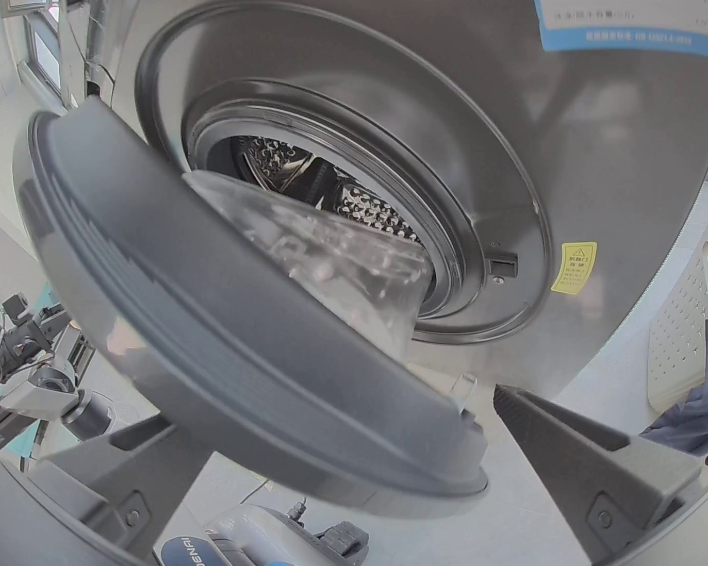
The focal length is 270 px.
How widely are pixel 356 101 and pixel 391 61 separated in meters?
0.031

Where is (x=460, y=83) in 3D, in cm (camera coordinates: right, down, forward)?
(3.9, -7.2, 7.7)

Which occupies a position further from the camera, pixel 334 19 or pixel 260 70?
pixel 260 70

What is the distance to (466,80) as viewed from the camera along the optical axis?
7.5 centimetres

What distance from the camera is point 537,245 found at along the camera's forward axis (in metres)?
0.131

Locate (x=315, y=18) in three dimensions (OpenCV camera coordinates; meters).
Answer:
(-0.016, -0.102, 0.074)

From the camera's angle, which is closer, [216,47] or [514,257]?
[216,47]

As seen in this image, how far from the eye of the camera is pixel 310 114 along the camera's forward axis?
0.132 metres

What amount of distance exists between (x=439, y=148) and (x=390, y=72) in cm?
4.2

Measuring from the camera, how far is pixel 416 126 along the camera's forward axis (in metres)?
0.107

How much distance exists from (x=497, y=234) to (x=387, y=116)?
0.093 meters

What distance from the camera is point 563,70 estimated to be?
0.176ft

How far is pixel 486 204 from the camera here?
0.425 ft

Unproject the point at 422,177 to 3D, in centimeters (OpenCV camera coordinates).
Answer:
(3.8, -5.8, 13.9)

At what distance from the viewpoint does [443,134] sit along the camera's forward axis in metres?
0.104

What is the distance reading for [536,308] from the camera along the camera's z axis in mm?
185

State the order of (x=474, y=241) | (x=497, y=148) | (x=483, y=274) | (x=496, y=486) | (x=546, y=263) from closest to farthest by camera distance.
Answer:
(x=497, y=148)
(x=546, y=263)
(x=474, y=241)
(x=483, y=274)
(x=496, y=486)

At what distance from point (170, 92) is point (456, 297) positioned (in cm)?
30.3

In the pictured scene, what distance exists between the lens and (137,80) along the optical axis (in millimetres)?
145

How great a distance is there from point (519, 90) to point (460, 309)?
21.9cm

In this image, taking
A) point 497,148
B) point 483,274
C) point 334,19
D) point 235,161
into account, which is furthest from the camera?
point 235,161

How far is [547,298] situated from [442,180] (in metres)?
0.119

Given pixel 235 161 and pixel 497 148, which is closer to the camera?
pixel 497 148
